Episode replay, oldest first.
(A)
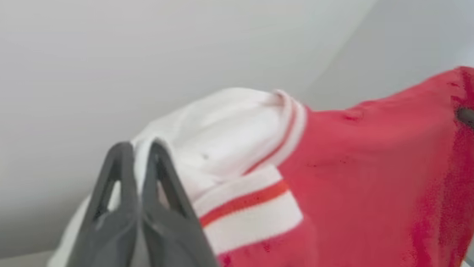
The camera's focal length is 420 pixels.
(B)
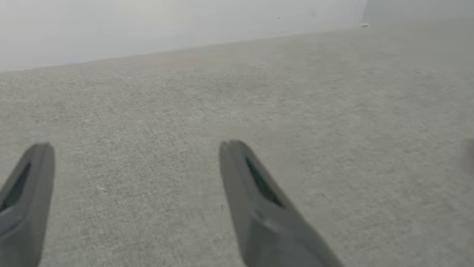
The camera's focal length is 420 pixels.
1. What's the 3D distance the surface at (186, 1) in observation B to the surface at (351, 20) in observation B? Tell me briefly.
About 340 mm, straight-line.
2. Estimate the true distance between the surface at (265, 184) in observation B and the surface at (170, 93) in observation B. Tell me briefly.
Around 217 mm, point to point.
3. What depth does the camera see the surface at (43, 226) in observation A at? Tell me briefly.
Looks like 492 mm.
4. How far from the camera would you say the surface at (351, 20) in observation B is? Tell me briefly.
Around 771 mm.
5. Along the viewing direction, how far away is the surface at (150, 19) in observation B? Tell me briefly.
539 mm or so.
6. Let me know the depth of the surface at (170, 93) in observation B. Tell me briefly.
300 mm.
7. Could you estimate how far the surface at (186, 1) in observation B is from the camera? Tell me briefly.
The depth is 556 mm.
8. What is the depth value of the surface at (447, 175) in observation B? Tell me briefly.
About 264 mm.
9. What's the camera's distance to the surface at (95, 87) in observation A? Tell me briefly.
Around 405 mm.
